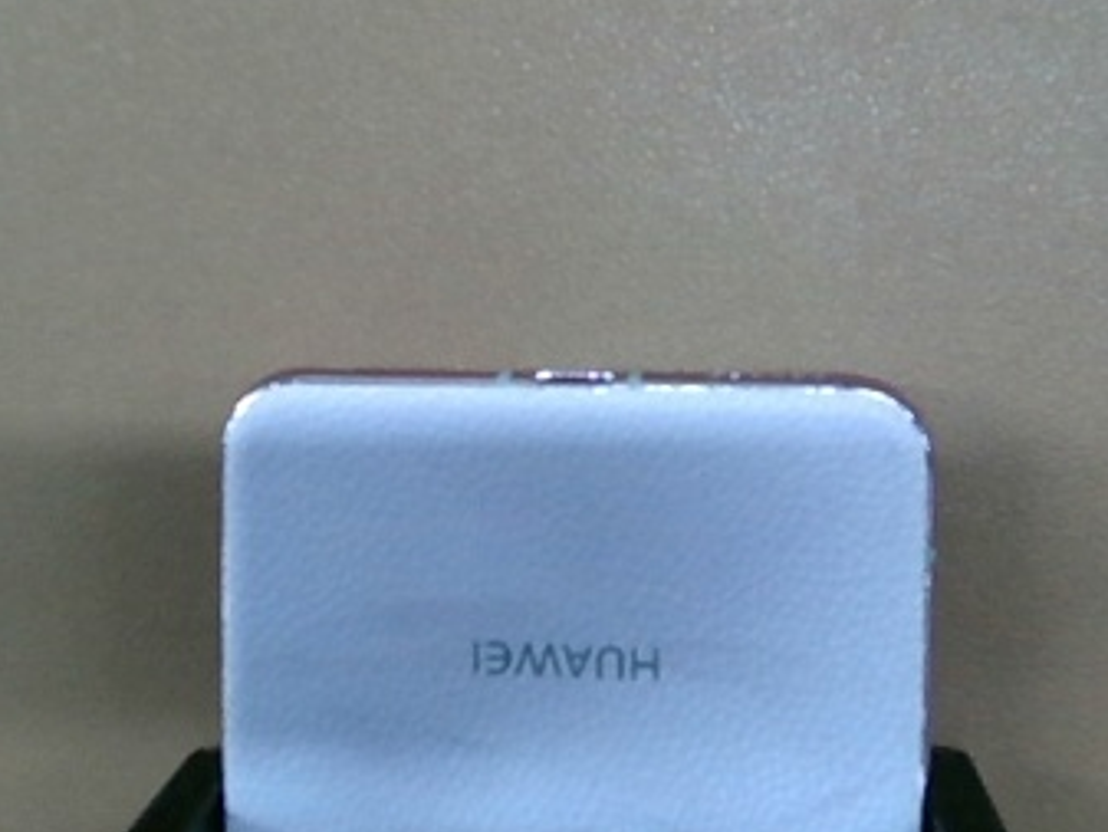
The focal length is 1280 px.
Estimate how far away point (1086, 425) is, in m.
0.145
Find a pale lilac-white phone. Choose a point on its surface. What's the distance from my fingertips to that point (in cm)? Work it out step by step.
Where the fingertips would meet: pixel (578, 795), depth ≈ 16.4 cm
Pale lilac-white phone: pixel (577, 636), depth ≈ 12.6 cm
Forward = object depth - fingertip depth = 12.6 - 16.4 = -3.8 cm
Right of the fingertips ≈ 0.2 cm
Down from the fingertips ≈ -3.0 cm
Straight-line distance = sqrt(forward^2 + right^2 + down^2) = sqrt((-3.8)^2 + 0.2^2 + (-3.0)^2) = 4.8 cm
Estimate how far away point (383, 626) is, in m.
0.127
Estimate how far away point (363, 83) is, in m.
0.146
